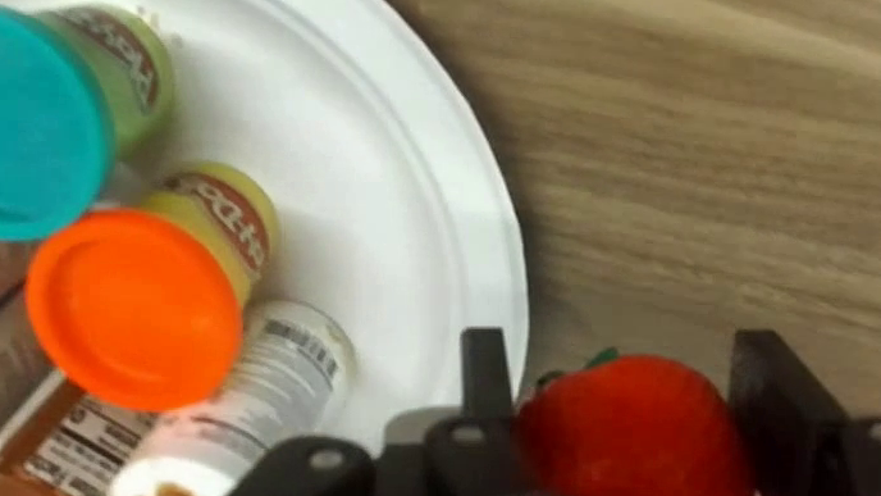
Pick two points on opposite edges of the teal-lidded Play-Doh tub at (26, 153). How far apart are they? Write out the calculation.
Real size ≈ 4.9 cm
Endpoints: (25, 12), (28, 239)
Size in pixels = sqrt((28 - 25)^2 + (239 - 12)^2) = 227 px
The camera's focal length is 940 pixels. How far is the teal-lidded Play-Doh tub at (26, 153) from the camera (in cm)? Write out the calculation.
Depth = focal length * real size / size in pixels = 940 * 4.9 / 227 = 20.3 cm
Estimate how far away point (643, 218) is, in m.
0.25
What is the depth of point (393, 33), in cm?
21.7
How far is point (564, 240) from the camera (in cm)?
25.4
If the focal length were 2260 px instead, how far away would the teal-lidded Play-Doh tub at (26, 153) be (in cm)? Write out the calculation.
Depth = focal length * real size / size in pixels = 2260 * 4.9 / 227 = 48.8 cm
